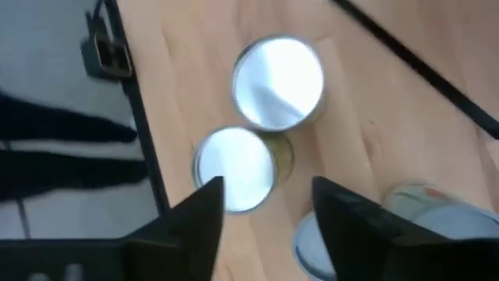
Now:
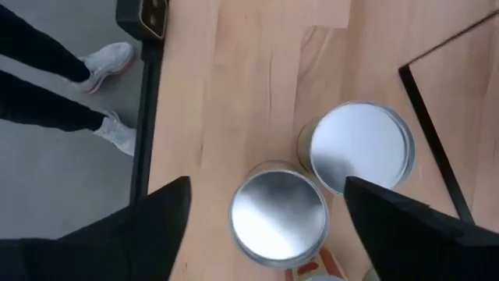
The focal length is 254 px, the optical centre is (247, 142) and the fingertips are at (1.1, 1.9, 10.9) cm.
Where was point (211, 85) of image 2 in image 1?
[180, 92]
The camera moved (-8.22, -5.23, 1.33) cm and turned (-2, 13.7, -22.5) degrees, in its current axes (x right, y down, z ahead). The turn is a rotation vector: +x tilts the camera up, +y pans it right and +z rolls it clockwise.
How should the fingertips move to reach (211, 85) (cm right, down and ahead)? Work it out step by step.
Same point in image 1: (180, 92)
Lens distortion: small
With the camera's turn undone = (180, 92) rotated by (2, -13.7, 22.5) degrees = (140, 42)
Shift in x = 140 - 211 = -71 px
Pixels from centre = 140 - 247 = -107 px
Depth = (focal length * move right - pixels from centre * move ahead) / shift = (254 * (-8.22) - (-107) * 1.33) / (-71) = (-2087.88 - (-142.31)) / (-71) = -1945.57 / (-71) = 27.4 cm
Right of the camera = (x - centre x) * depth / focal length = (211 - 247) * 27.4 / 254 = -3.9 cm
Down from the camera = (y - centre y) * depth / focal length = (85 - 142) * 27.4 / 254 = -6.1 cm
From the fingertips = (right, down, depth) - fingertips = (-3.9, -6.1, 27.4) - (1.1, 1.9, 10.9) = (-5.0, -8.0, 16.5) cm
Between the fingers? no
